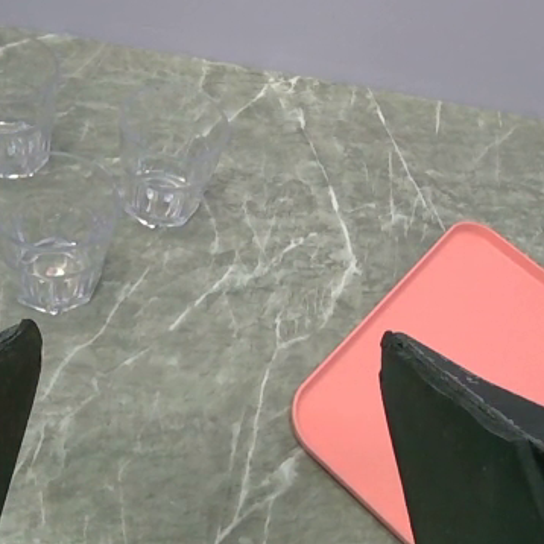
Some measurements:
the salmon-pink tray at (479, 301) distance along gripper axis: 23.6 centimetres
the salmon-pink tray lateral position vs fingertips: Right by 22.3 centimetres
